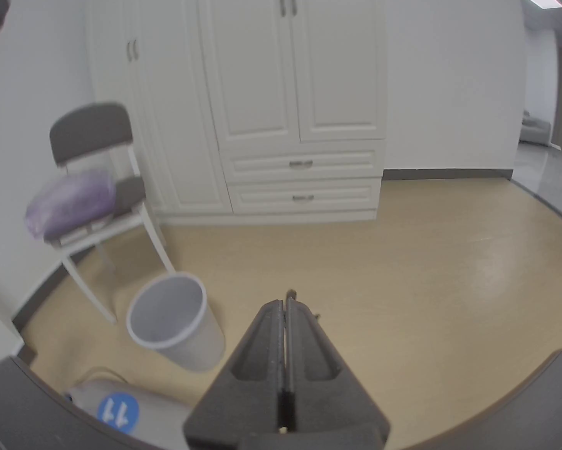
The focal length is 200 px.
Input: Next, the distance between the point at (232, 335) and the point at (269, 180). Use centimeters. No need to be exact. Number only.
Output: 69
Input: Next, the distance between the point at (443, 200) and the point at (220, 340). Use centimeters. No need to be exact. Number only.
Output: 148
Input: Next, the distance between the point at (316, 262) and the point at (408, 124). Use centimeters. No need to be exact. Number only.
Output: 121
Input: Is the point at (232, 335) further away from the camera than the point at (443, 200)?
Output: no
Input: What's the distance to the point at (235, 103) from the camera position in centimeters? No need to be exact. Number only.
Output: 77
